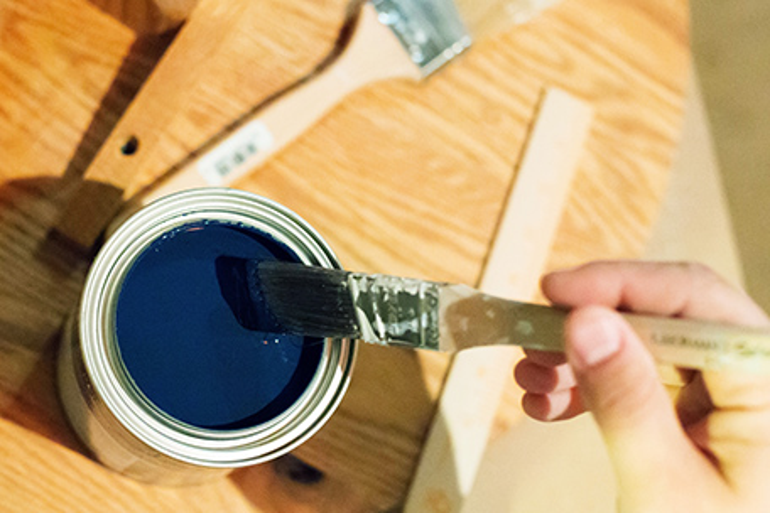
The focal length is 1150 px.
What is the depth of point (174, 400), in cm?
44.9
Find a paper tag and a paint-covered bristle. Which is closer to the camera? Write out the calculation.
Paper tag: pixel (235, 154), depth ≈ 54.7 cm
Paint-covered bristle: pixel (306, 297), depth ≈ 44.5 cm
Depths: 44.5 < 54.7
Closer: paint-covered bristle
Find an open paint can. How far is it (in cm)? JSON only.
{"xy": [195, 345], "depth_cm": 45.4}
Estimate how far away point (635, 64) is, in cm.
61.7
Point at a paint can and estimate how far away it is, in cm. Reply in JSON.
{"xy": [125, 395], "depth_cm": 42.7}
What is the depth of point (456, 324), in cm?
42.9
